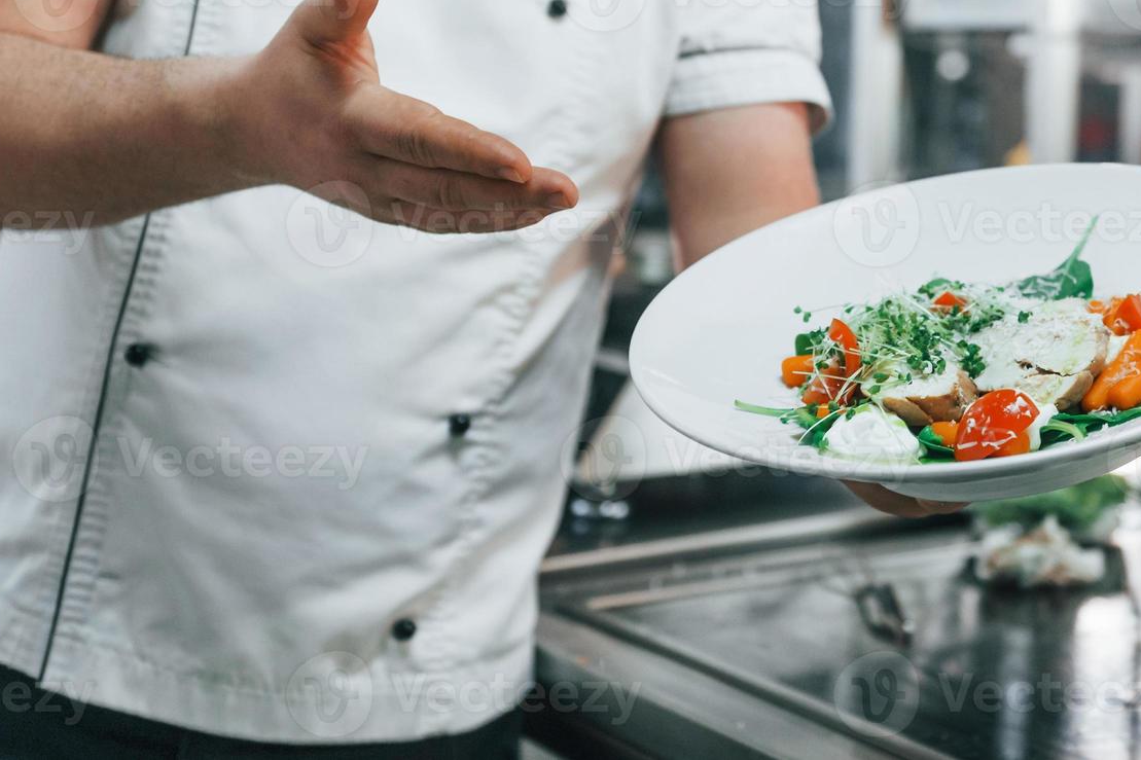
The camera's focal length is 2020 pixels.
Let me know the depth of the salad on plate at pixel (982, 369).
A) 16 inches
B) 35 inches
C) 23 inches

B

What's the range from the camera to the chicken breast slice at pixel (931, 396)?
A) 33 inches
B) 7 inches
C) 11 inches
D) 19 inches

A

Range to the white oval plate at pixel (983, 244)?
A) 68 inches
B) 219 inches
C) 38 inches
D) 122 inches

C

Estimate, in the real 3D scene, the distance from the white oval plate at pixel (983, 244) to the chicken breast slice at pixel (931, 396).
A) 8 inches
B) 6 inches
C) 2 inches
D) 4 inches

B

